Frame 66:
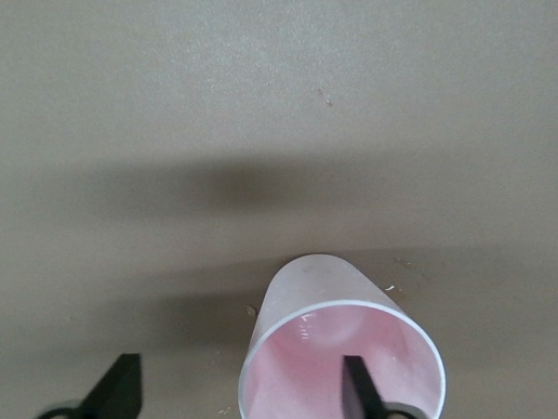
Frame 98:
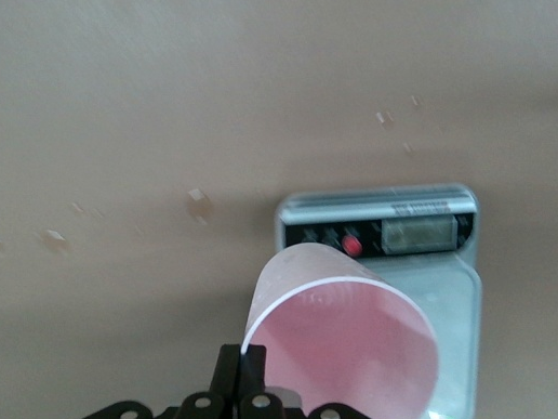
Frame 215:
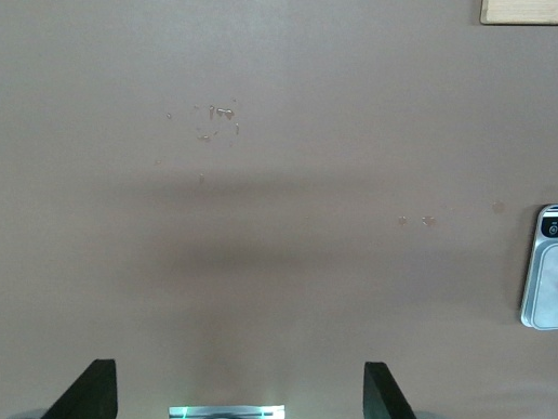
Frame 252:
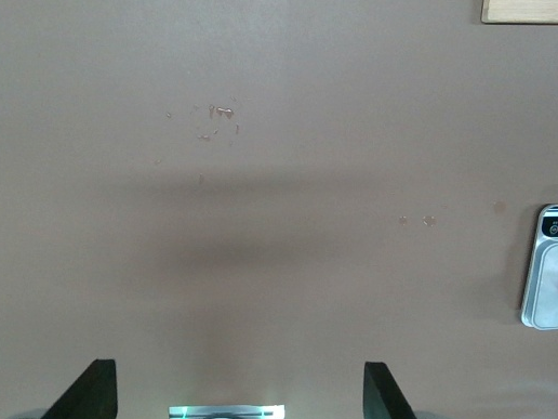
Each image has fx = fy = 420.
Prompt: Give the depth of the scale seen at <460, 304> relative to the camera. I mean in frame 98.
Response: 310 millimetres

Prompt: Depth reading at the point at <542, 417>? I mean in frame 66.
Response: 253 millimetres

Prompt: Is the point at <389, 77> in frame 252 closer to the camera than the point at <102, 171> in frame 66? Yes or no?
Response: No

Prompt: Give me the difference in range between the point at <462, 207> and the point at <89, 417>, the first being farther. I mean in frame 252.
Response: 498 millimetres

